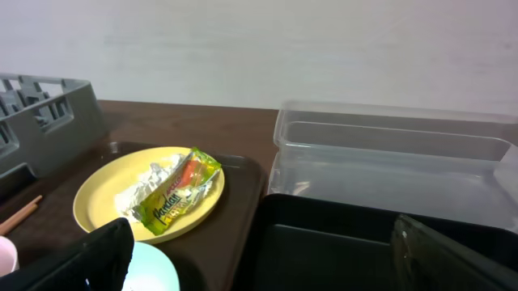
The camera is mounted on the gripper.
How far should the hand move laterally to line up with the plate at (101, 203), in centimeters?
left 20.0
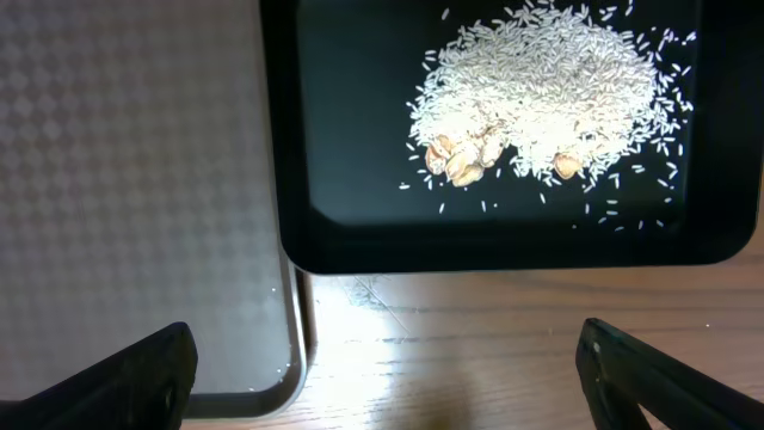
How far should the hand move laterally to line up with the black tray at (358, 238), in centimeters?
left 1.5
